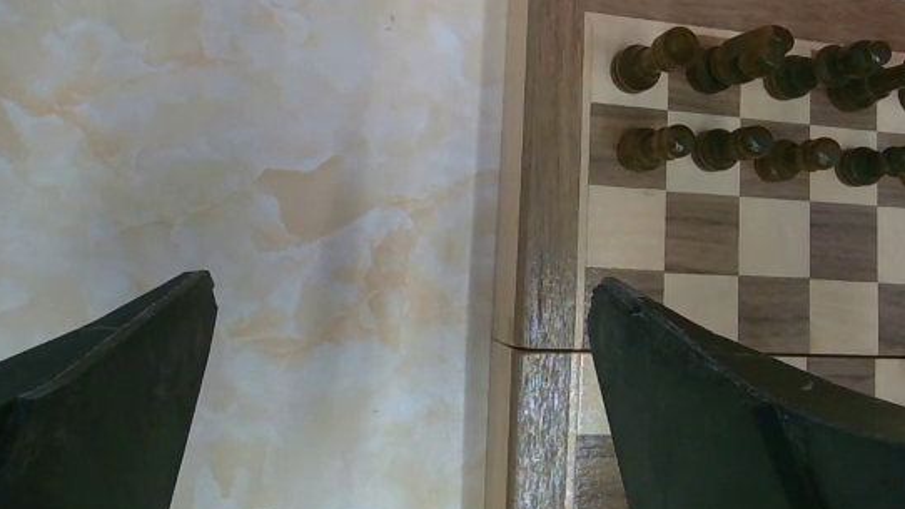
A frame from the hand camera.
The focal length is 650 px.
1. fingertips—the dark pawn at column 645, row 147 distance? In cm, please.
Distance is 12.0 centimeters.
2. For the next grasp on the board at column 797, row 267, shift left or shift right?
I'm going with right.
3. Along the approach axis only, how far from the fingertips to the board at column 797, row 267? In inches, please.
Approx. 2.4 inches.
